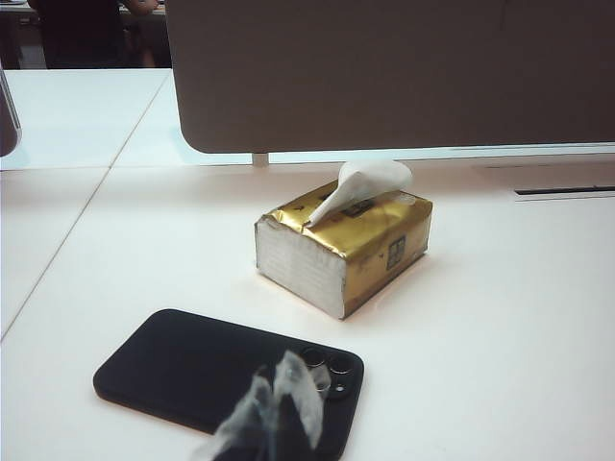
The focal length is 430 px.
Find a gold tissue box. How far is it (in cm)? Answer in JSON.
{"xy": [345, 246], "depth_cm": 32.2}
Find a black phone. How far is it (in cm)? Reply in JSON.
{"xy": [208, 374], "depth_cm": 27.8}
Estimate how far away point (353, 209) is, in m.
0.366
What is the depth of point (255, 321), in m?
0.336
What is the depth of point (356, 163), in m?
0.364
